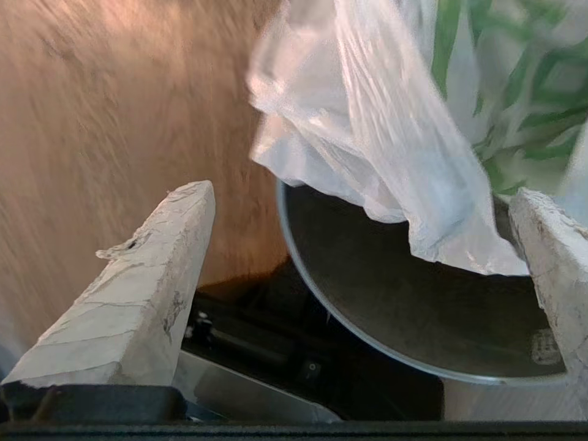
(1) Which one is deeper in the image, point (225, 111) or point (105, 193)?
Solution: Point (105, 193).
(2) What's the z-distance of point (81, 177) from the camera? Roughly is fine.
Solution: 76 cm.
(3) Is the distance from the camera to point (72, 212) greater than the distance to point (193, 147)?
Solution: Yes.
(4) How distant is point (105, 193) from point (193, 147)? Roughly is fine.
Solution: 24 cm.
